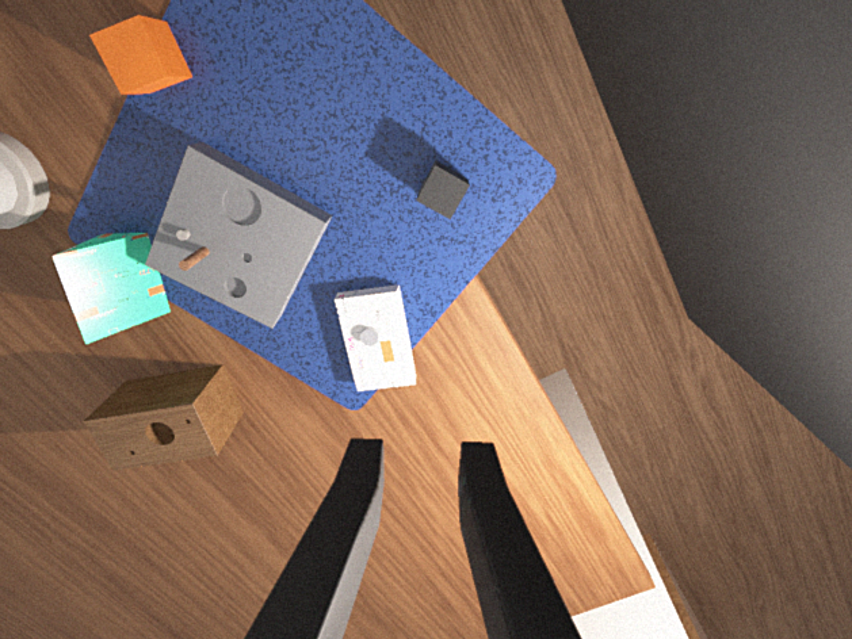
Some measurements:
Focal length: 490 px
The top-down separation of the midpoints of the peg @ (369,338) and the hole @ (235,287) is 14.1 centimeters.
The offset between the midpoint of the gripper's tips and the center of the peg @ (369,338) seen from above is 15.1 centimeters.
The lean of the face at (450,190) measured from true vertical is 90 deg.
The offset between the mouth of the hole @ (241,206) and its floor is 0.4 centimeters.
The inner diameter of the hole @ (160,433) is 3.0 centimeters.
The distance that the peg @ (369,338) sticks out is 0.7 centimeters.
